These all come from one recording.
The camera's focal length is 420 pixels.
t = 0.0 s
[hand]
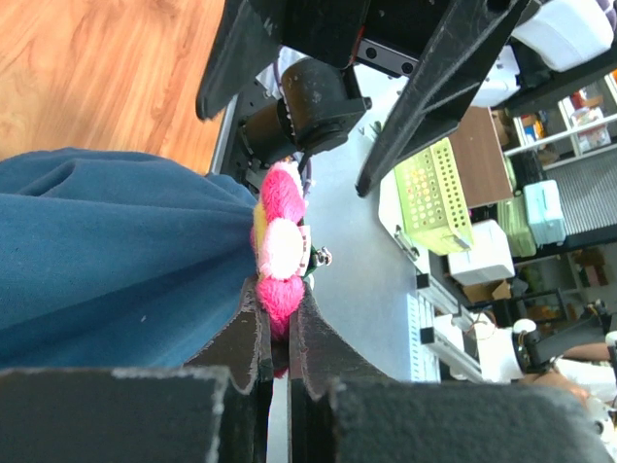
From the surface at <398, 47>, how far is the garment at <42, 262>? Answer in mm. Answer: approximately 188 millimetres
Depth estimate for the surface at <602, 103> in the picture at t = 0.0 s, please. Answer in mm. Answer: approximately 4020 millimetres
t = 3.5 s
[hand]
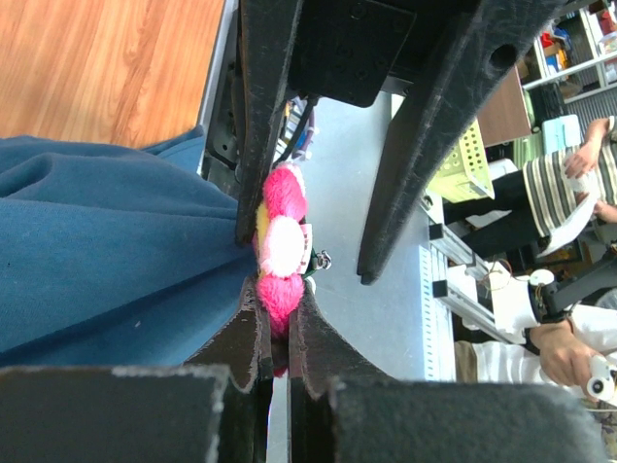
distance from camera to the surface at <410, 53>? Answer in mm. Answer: approximately 156 millimetres
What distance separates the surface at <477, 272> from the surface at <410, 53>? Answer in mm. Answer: approximately 827 millimetres
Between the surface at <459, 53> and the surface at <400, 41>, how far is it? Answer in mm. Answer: approximately 35 millimetres
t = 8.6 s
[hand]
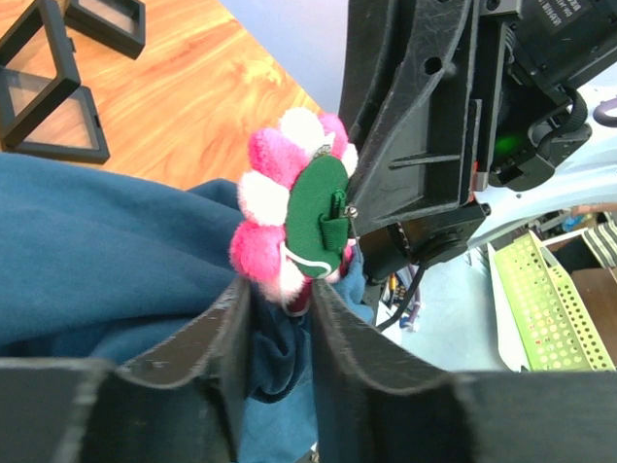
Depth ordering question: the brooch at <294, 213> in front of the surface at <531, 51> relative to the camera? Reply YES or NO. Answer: YES
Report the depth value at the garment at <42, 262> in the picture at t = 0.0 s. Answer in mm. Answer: approximately 133 millimetres
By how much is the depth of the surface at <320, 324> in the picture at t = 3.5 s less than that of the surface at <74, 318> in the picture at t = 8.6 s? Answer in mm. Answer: 38 millimetres
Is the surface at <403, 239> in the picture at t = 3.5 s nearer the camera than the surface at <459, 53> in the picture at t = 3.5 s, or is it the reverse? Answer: the surface at <459, 53> in the picture at t = 3.5 s
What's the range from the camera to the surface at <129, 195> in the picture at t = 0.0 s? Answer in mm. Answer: approximately 176 millimetres
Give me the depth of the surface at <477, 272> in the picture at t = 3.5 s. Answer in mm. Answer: approximately 904 millimetres
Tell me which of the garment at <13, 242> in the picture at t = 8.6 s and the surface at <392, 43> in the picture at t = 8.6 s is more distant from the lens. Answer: the surface at <392, 43> in the picture at t = 8.6 s
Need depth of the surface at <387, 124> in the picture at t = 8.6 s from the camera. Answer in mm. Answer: approximately 166 millimetres
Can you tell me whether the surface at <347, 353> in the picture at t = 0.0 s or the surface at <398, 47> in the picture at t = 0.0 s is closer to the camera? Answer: the surface at <347, 353> in the picture at t = 0.0 s
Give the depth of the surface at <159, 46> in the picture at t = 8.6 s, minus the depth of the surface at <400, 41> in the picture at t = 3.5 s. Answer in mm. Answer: 289 millimetres
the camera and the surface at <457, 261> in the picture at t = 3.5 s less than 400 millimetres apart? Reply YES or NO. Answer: NO
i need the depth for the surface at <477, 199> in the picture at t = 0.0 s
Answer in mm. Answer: approximately 3372 millimetres
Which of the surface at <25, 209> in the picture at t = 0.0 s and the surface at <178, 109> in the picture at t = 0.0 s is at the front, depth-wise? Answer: the surface at <25, 209> in the picture at t = 0.0 s
